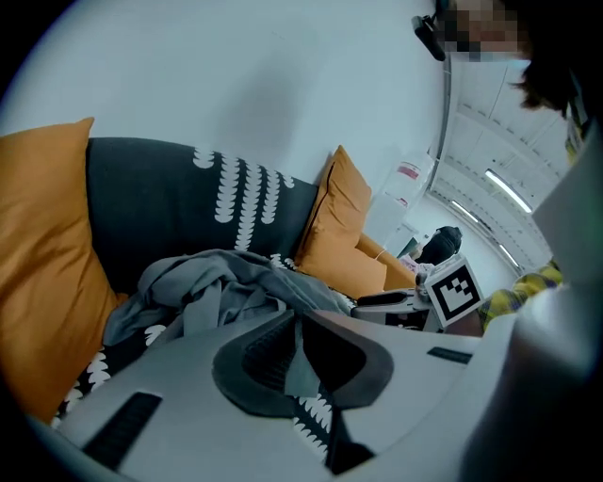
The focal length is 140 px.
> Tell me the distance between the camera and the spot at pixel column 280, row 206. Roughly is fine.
approx. 17 inches
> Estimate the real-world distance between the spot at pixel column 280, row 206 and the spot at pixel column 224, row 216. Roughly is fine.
approx. 7 inches
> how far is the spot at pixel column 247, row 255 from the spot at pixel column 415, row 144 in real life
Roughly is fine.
approx. 68 inches
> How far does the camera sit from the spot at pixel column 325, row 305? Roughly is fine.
approx. 12 inches
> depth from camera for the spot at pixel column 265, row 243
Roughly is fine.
approx. 18 inches
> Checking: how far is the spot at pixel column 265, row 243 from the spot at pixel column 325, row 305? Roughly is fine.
approx. 10 inches
